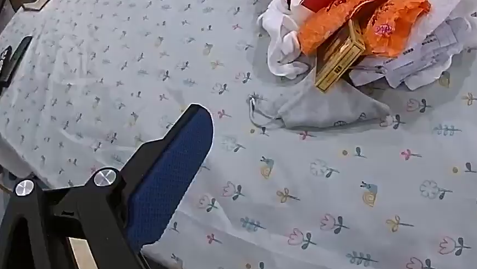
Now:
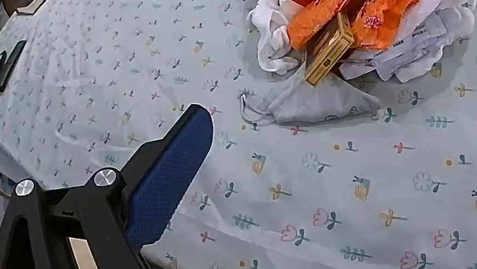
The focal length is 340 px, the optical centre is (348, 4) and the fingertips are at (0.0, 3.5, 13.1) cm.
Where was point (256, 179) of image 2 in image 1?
[264, 183]
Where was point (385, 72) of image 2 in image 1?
[394, 79]
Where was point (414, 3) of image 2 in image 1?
[424, 12]
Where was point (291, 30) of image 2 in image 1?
[302, 35]
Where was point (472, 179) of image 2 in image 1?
out of view
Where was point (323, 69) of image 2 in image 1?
[334, 76]
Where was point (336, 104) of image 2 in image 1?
[346, 110]
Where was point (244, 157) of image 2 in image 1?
[252, 161]
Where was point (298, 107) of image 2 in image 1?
[308, 113]
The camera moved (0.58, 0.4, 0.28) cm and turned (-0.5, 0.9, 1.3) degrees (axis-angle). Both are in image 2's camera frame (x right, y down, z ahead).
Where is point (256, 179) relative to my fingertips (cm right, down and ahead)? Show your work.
Same point in image 1: (264, 183)
Lens distortion: too large to triangulate
Depth by eye: about 26.5 cm
Right of the camera: about -8.1 cm
Down from the camera: about 15.5 cm
From the fingertips = (right, down, depth) - fingertips = (-8.1, 15.5, 26.5) - (0.0, 3.5, 13.1) = (-8.1, 12.0, 13.4) cm
Is that point where the fingertips would close? no
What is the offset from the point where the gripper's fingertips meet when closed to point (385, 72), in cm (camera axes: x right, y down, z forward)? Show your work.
Same point in image 1: (394, 79)
Lens distortion: small
Without the rotation = (394, 79) rotated by (0.5, -0.9, -1.3) degrees = (390, 75)
Shift in x = 390 - 385 = 5 px, too small to triangulate
Depth by eye: about 32.3 cm
Right of the camera: about 3.6 cm
Down from the camera: about 6.6 cm
From the fingertips = (right, down, depth) - fingertips = (3.6, 6.6, 32.3) - (0.0, 3.5, 13.1) = (3.6, 3.1, 19.2) cm
Is that point where the fingertips would close? no
